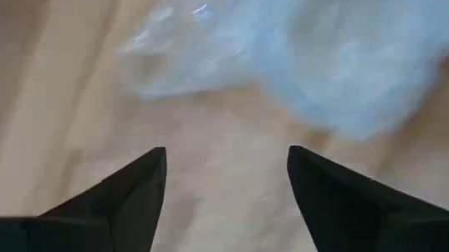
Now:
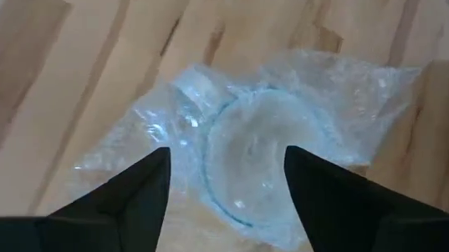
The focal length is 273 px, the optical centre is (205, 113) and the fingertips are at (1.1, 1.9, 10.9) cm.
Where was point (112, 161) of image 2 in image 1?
[159, 44]
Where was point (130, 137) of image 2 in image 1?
[176, 17]
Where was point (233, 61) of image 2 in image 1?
out of view
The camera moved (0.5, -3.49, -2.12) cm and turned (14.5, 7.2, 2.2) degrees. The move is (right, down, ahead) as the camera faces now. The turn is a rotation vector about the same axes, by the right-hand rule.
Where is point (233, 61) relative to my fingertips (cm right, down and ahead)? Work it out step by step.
In image 1: out of view, so can't triangulate
Depth by eye ≈ 27.6 cm
Right of the camera = (x − centre x) × depth / focal length = (233 − 205) × 27.6 / 273 = 2.8 cm
Down from the camera = (y − centre y) × depth / focal length = (61 − 113) × 27.6 / 273 = -5.3 cm
Offset = (right, down, depth) − fingertips = (2.8, -5.3, 27.6) − (1.1, 1.9, 10.9) = (1.7, -7.2, 16.7) cm
Would closing now pinch that exact spot? no
